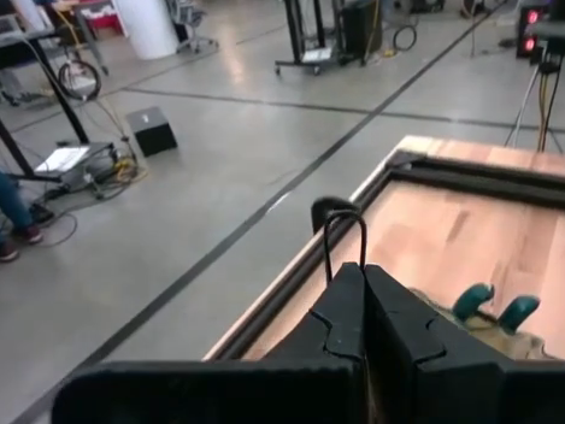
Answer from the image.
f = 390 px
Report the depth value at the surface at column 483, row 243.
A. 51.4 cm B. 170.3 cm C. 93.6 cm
A. 51.4 cm

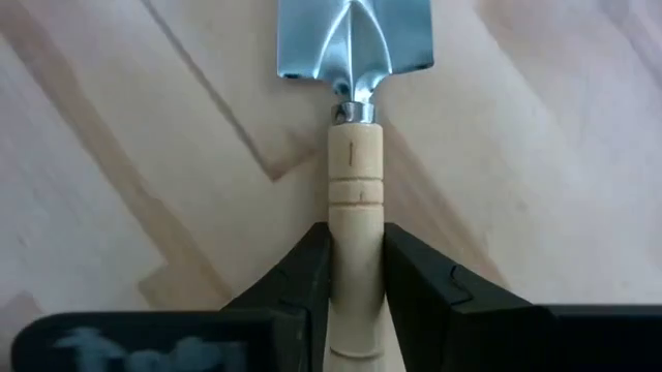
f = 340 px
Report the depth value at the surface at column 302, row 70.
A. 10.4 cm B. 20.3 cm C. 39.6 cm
A. 10.4 cm

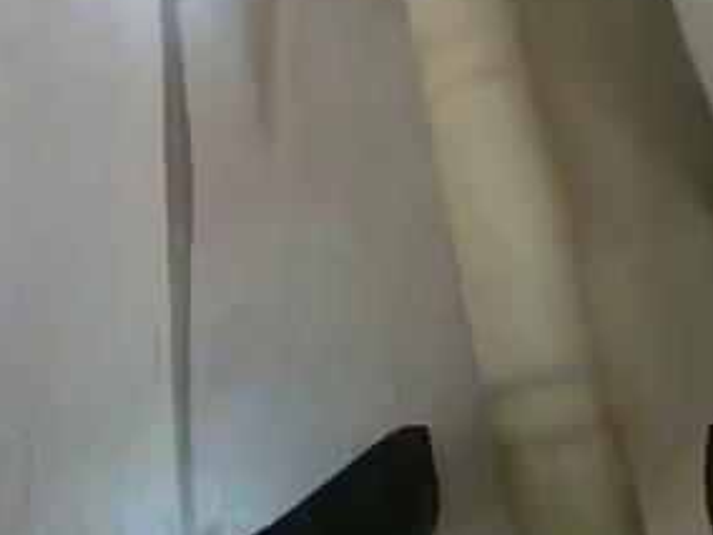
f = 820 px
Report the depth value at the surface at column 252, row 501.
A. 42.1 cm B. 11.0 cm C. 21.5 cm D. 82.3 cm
B. 11.0 cm

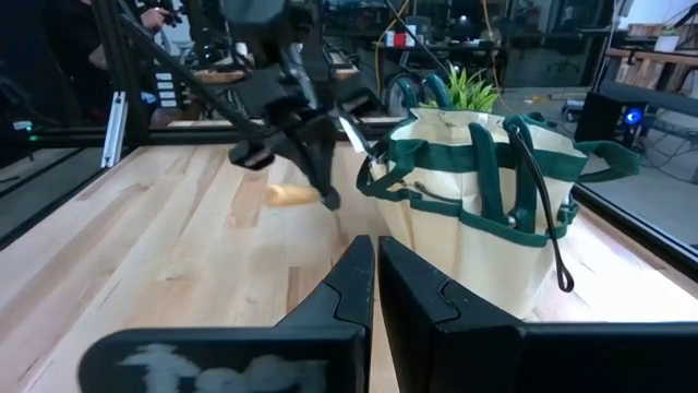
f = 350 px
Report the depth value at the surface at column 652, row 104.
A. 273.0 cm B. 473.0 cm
A. 273.0 cm

